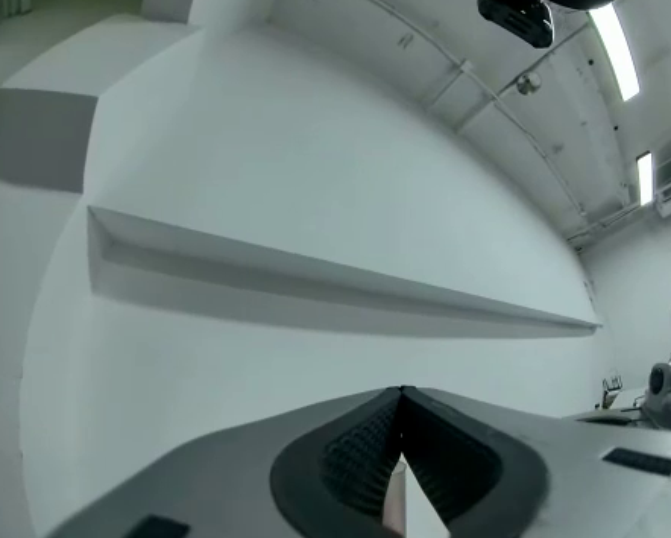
1. Which is the more distant of point <208, 221> and point <481, 321>?
(A) point <481, 321> (B) point <208, 221>
(A)
2. How far off is point <444, 149> from whoever took this picture?
(A) 14 inches (B) 27 inches (C) 51 inches (D) 7 inches
(C)
3. Tell me how far into the scene point <457, 120> sits, measured from the camera.
(A) 61 inches (B) 129 inches
(A)
4. I'd like the distance from the camera to point <576, 350>.
(A) 57 inches (B) 234 inches (C) 115 inches (D) 474 inches
(A)
